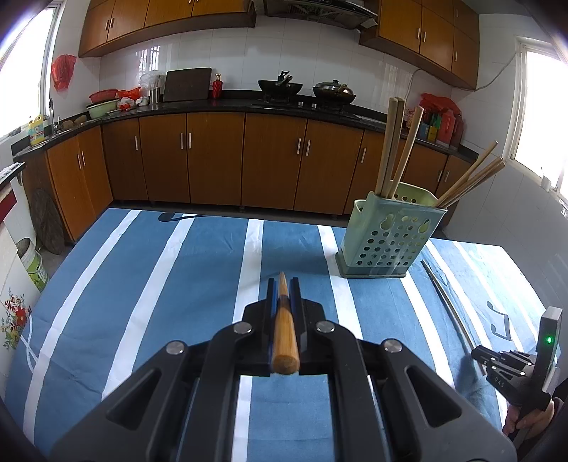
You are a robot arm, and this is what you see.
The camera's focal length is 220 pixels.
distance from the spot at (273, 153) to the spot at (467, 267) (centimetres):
121.8
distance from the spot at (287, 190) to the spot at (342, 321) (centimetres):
129.8
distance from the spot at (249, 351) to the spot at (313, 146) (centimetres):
137.8
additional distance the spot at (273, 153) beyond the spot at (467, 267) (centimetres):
94.6
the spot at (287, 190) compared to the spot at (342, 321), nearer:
spot at (342, 321)
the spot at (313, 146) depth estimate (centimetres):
130.2
